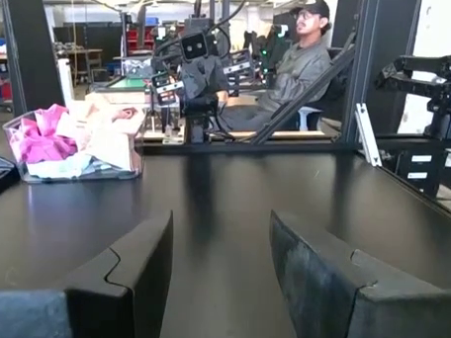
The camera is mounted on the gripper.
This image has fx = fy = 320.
Question: Relative to the camera, is point (150, 282) farther off than point (155, 71)? (Y/N)
Answer: N

Question: Relative to the camera, is point (1, 242) farther off than point (62, 319)? (Y/N)
Answer: Y

Question: Relative to the camera, is point (360, 234) farther off than point (423, 177)? (Y/N)
Answer: N

Question: How far does point (442, 111) lie from the point of view of this shot in cm?
Answer: 81.9 centimeters

Question: What is the direct line distance between point (360, 234) and point (155, 71) in cm?
Answer: 41.8 centimeters

